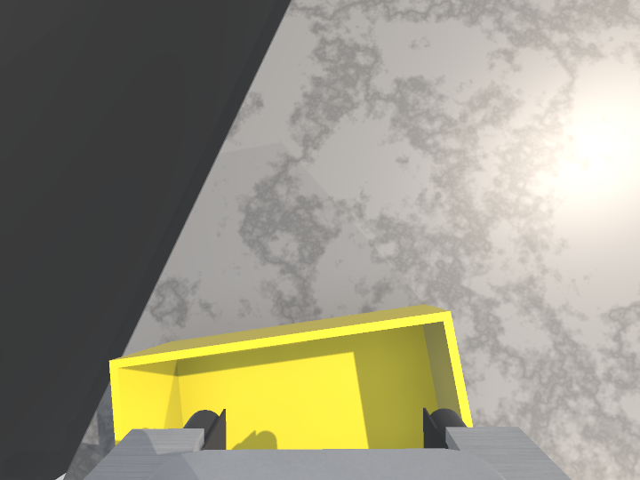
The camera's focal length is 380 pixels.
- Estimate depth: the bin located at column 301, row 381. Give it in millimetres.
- approx. 282 mm
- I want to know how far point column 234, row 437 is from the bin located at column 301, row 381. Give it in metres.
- approx. 0.066 m
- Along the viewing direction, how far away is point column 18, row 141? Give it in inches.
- approx. 20.7 in
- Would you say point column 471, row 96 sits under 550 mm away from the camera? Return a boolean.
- true
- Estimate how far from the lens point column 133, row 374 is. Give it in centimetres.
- approx. 23.6 cm
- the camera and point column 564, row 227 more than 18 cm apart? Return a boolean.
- true
